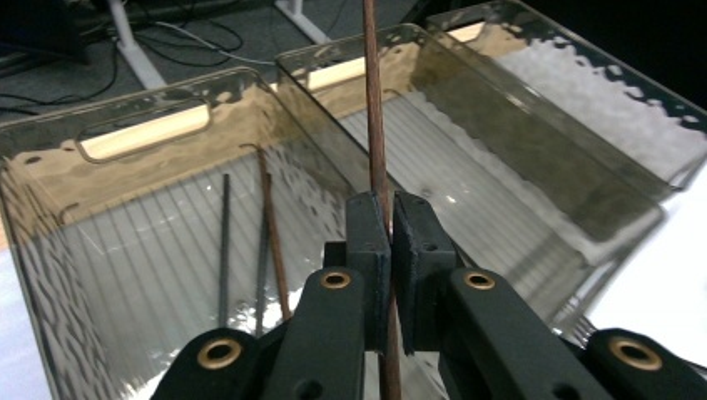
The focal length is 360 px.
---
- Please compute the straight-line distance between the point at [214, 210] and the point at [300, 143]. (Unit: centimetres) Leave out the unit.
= 8.4
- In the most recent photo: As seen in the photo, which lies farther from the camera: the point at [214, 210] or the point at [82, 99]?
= point at [82, 99]
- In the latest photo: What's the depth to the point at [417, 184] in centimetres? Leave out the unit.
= 32.2
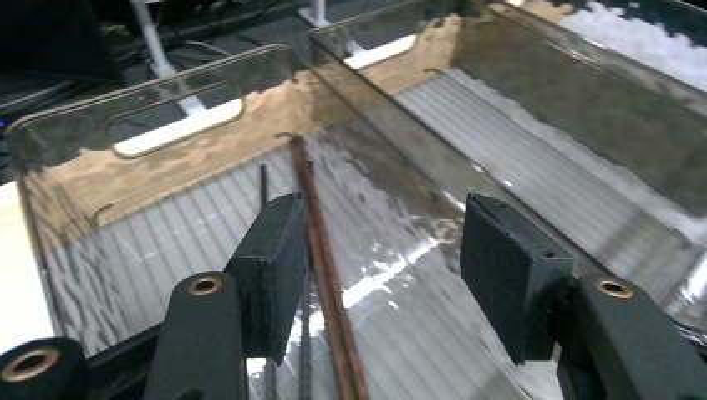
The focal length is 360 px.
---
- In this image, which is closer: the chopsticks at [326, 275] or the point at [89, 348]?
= point at [89, 348]
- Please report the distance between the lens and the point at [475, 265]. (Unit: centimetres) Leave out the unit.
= 9.4
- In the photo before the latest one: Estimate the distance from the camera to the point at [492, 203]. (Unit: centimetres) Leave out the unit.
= 32.3
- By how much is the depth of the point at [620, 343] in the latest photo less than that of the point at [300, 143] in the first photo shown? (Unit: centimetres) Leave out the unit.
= 19.1
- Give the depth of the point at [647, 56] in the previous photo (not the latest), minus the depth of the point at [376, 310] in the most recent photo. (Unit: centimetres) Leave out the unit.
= 27.9
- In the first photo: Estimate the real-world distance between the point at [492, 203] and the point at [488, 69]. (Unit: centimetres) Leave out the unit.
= 11.9
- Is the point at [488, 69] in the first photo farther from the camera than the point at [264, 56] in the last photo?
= yes
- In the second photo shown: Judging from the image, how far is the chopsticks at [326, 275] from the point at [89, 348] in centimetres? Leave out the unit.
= 11.7
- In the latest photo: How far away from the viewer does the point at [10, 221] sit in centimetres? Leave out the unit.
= 23.4
